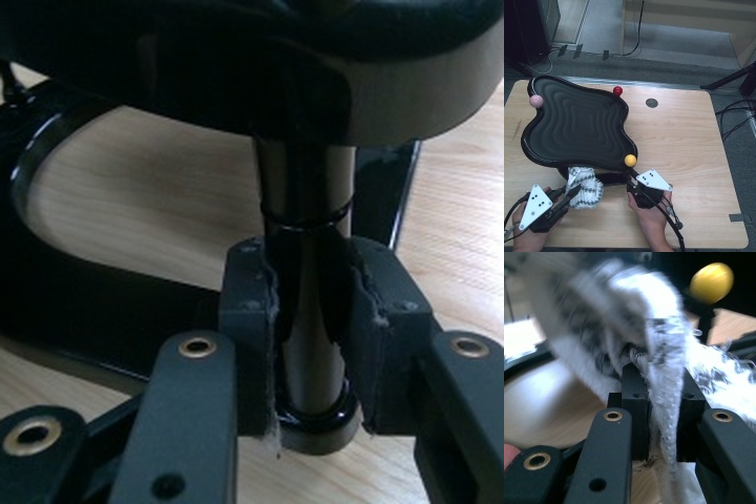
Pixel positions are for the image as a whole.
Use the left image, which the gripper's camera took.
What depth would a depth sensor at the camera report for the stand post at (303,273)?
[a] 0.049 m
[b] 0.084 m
[b]
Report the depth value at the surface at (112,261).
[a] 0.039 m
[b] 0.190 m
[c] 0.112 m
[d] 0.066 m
[b]
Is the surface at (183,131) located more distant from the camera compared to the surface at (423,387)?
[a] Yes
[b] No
[a]
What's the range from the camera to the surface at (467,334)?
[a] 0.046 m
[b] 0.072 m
[b]
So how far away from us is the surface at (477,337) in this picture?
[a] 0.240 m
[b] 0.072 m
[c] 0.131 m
[b]
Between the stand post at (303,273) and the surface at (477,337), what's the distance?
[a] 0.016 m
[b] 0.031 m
[b]
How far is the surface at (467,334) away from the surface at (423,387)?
0.011 m
